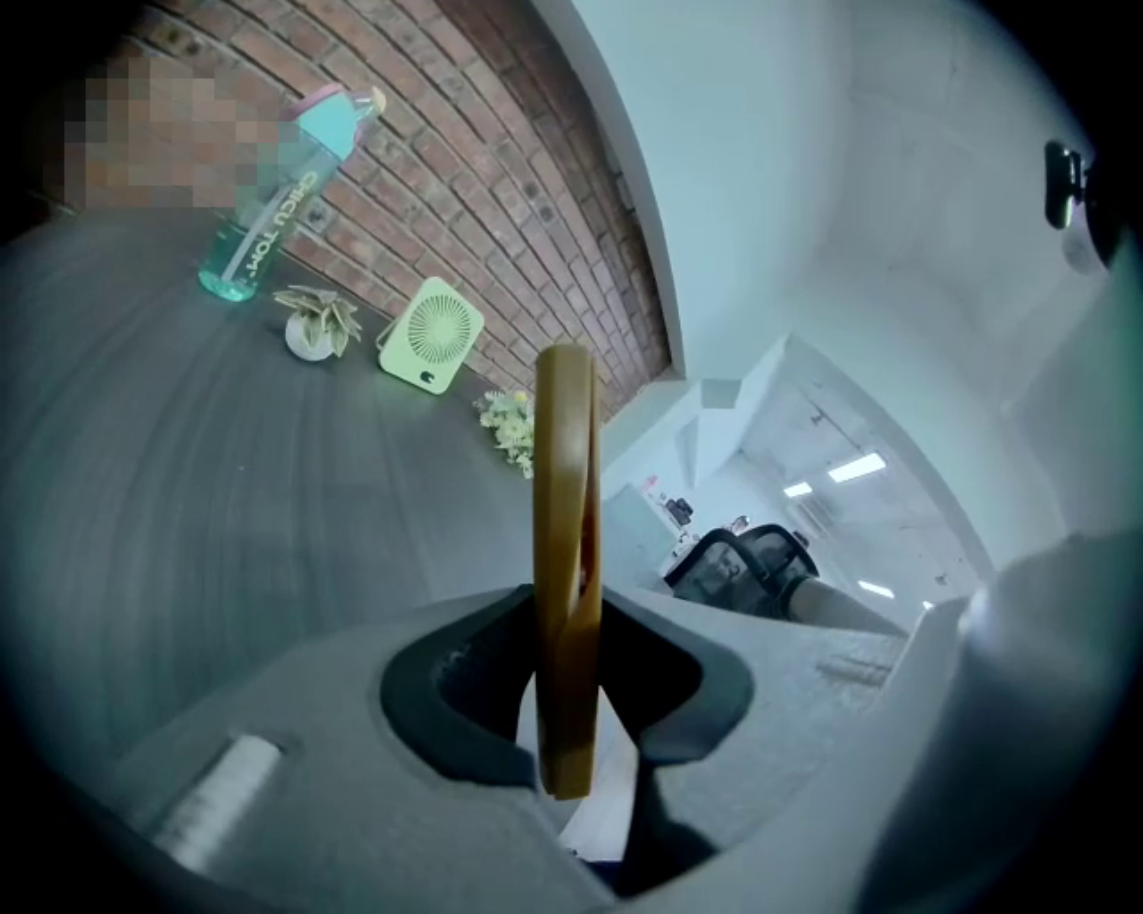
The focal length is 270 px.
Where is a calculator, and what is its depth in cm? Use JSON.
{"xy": [568, 520], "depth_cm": 8.4}
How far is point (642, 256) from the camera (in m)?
0.78
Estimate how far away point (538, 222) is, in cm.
54.1
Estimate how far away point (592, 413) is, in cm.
9.4
